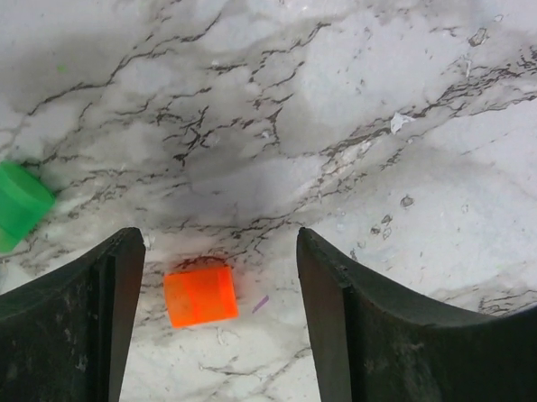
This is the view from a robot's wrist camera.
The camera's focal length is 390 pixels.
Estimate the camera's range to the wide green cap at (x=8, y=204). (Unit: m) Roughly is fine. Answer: 0.15 m
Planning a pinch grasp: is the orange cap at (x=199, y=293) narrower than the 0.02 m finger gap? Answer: no
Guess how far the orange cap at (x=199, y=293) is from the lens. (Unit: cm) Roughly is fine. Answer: 17 cm
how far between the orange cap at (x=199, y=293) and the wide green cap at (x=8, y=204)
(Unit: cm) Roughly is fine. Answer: 9 cm
